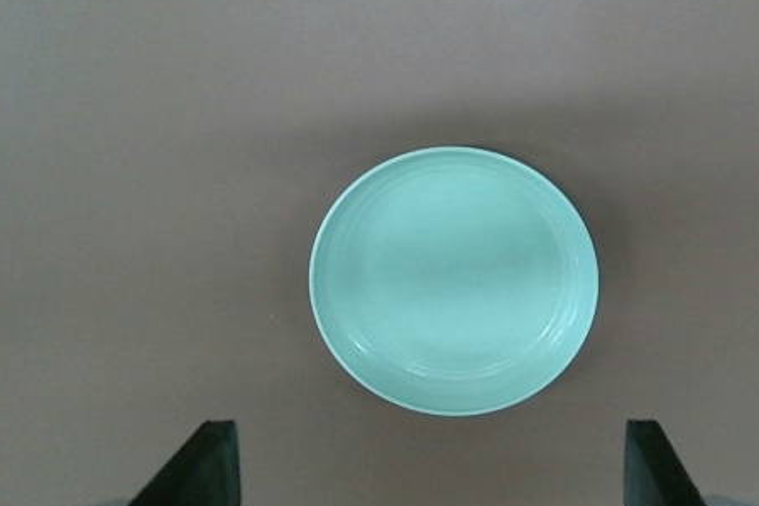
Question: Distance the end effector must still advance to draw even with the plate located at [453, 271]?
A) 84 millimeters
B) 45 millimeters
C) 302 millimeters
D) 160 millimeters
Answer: C

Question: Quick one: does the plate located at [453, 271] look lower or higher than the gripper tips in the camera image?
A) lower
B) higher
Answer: B

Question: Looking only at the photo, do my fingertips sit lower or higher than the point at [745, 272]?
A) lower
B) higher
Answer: A

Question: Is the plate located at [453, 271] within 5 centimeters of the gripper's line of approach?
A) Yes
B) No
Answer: A

